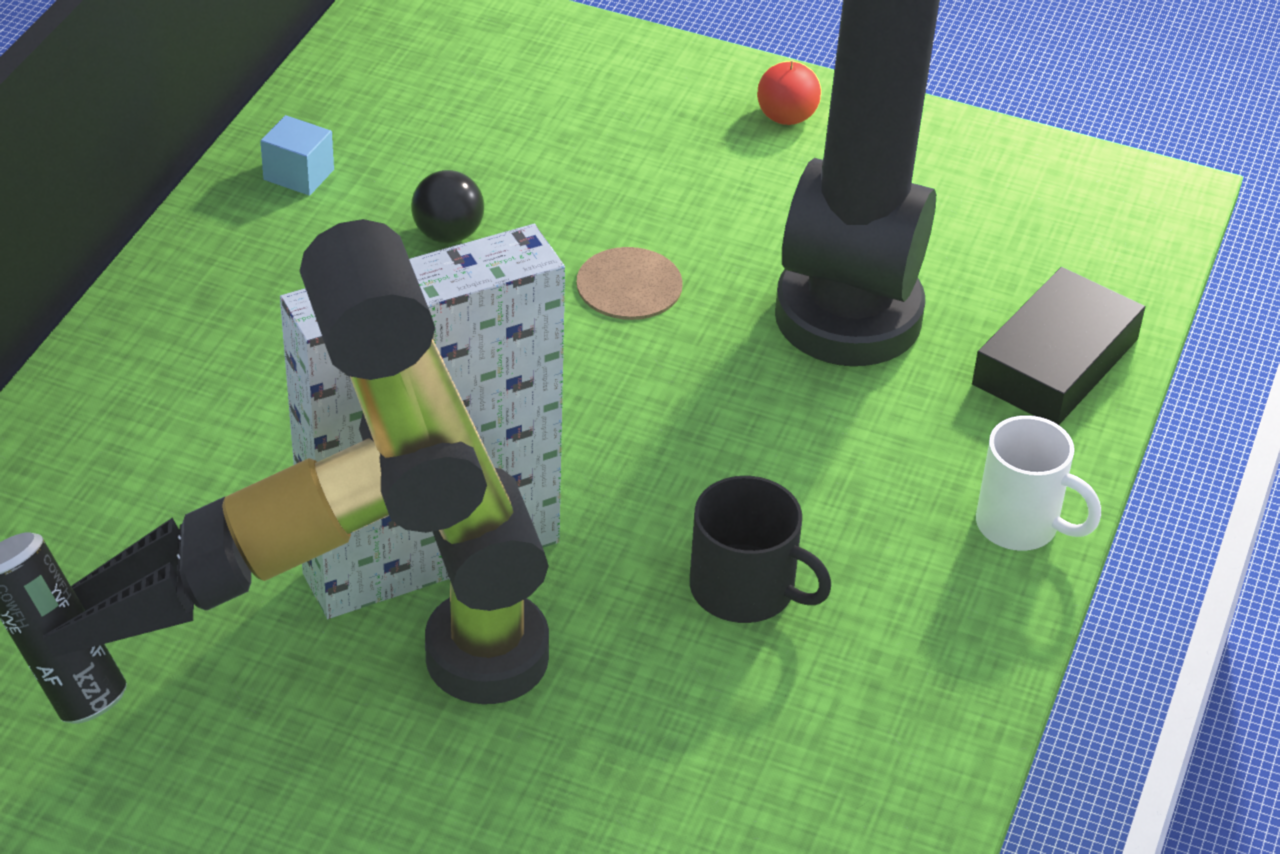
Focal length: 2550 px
> For this image, is the camera closer to the block at (297,155) or not, when compared with the mug at (1030,485)? Reply YES or NO.
NO.
> What's the depth of the coaster at (629,283) in this frame, in m? Reply in plain English.
The coaster at (629,283) sits about 2.29 meters away.
> Guess how far the spot at pixel (1213,30) is from the lens. I need it in m. Reply in plain English.
Estimated at 3.71 meters.
> Is distance camera to the box at (1058,346) smaller than 1 meter? Reply YES or NO.
NO.
> farther from camera: the spot at pixel (294,153) or the spot at pixel (392,259)? Reply in plain English.
The spot at pixel (294,153) is deeper.
> How far off is the spot at pixel (74,566) from whoever took this picture, in m? Reply in plain English.
That's 2.03 meters.
